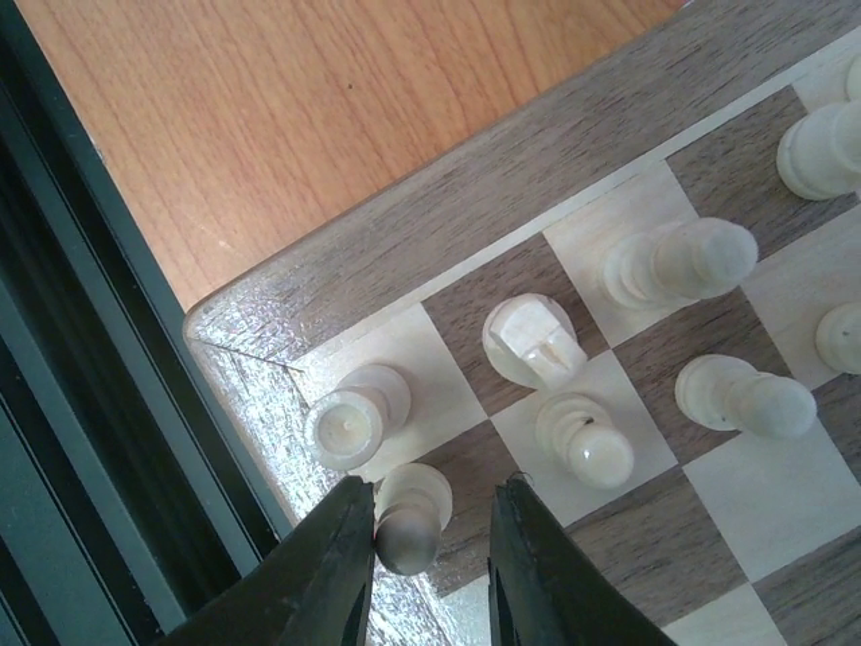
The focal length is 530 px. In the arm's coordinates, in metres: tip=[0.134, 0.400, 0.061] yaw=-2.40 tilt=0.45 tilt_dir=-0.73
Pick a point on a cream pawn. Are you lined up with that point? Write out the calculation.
Cream pawn: at (408, 525)
Going straight down, the gripper lands at: (436, 509)
Gap right in the image ~ -0.004 m
Gap up in the image ~ 0.000 m
Image right, in the arm's axes = (cos(yaw), sin(yaw)) = (cos(-2.40), sin(-2.40)) = (-0.737, -0.675)
Image up, in the arm's axes = (-sin(yaw), cos(yaw)) = (0.675, -0.737)
Move = gap right * image right + gap up * image up = -0.004 * (-0.737, -0.675) + 0.000 * (0.675, -0.737) = (0.003, 0.003) m
New position = tip + move = (0.134, 0.400) + (0.003, 0.003) = (0.137, 0.403) m
Distance to move = sqrt(0.003**2 + 0.003**2) = 0.004 m
Lined up (within 0.02 m)? 0.004 < 0.02, so yes
